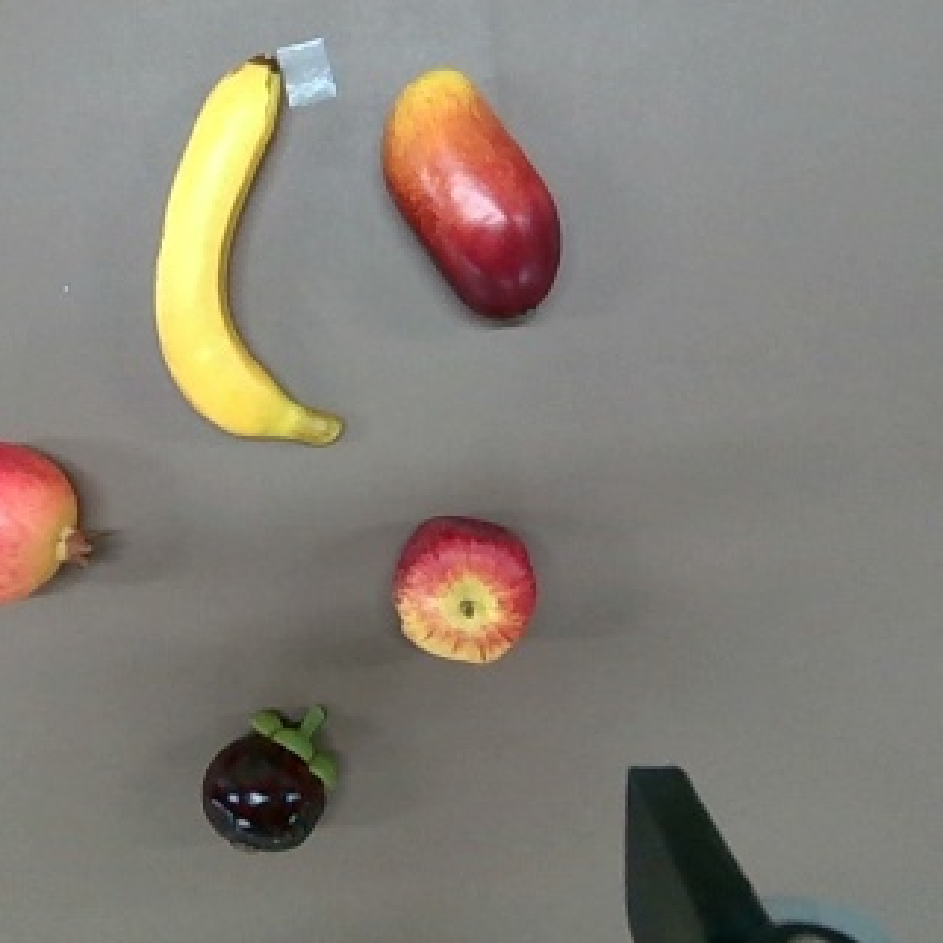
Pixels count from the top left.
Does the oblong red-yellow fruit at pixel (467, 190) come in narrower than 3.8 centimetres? No.
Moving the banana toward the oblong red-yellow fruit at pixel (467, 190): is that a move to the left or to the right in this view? Right.
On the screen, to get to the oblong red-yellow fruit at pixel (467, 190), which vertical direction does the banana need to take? Up.
